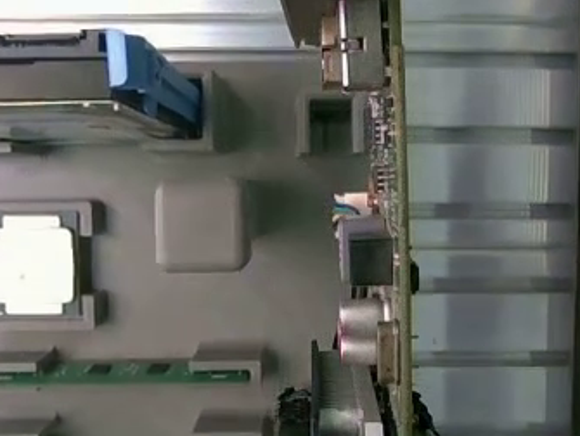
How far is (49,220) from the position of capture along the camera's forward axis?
346mm

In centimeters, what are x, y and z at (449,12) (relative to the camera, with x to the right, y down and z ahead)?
(8.3, -10.7, 35.1)

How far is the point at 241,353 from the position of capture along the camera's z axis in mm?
351

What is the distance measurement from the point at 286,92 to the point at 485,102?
10.4cm

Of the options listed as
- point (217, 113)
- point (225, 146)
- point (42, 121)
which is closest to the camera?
point (42, 121)

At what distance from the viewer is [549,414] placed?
0.360m

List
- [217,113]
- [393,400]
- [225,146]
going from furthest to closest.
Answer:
[225,146]
[217,113]
[393,400]

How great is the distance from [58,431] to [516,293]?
0.833 feet

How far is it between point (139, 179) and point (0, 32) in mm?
107

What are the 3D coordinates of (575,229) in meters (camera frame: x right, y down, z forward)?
(0.147, 0.006, 0.342)

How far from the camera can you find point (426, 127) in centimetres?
35.6

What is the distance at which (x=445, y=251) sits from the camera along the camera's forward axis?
360 millimetres

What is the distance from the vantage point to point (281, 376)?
0.361m

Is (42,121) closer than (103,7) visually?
Yes

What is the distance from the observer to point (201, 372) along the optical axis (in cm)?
34.1

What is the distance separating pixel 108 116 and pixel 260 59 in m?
0.151

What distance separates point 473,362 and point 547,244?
7.4cm

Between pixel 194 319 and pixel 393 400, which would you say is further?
pixel 194 319

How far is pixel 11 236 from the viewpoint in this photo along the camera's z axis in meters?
0.345

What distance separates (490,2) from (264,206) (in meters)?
0.159

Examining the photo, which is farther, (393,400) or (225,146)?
(225,146)

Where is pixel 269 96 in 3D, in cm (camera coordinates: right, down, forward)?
(-1.0, -6.3, 35.4)

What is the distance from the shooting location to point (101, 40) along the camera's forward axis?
20.3cm
